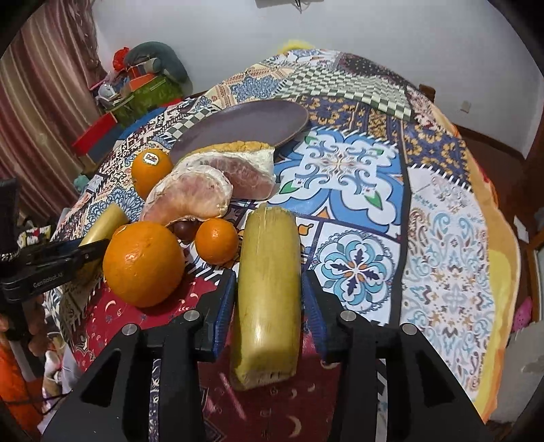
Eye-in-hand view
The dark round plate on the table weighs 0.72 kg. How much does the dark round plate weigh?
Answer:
The dark round plate weighs 0.72 kg.
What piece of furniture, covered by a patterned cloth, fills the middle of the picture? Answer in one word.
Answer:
Table
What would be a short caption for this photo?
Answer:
Robot gripper above a fruit-laden patchwork tablecloth
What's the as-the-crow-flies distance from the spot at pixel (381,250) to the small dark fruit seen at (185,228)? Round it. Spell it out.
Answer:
Sixteen centimetres
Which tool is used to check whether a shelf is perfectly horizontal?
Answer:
A spirit level
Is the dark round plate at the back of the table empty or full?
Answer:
Empty
